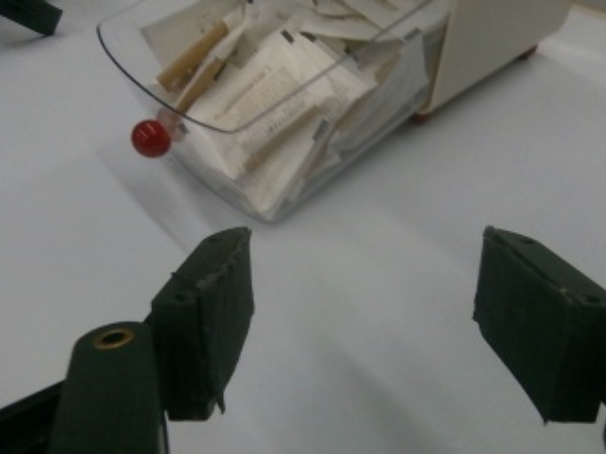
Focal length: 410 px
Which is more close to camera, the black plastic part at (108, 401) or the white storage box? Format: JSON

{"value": "black plastic part"}

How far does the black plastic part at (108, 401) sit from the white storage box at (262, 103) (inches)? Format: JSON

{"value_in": 5.7}

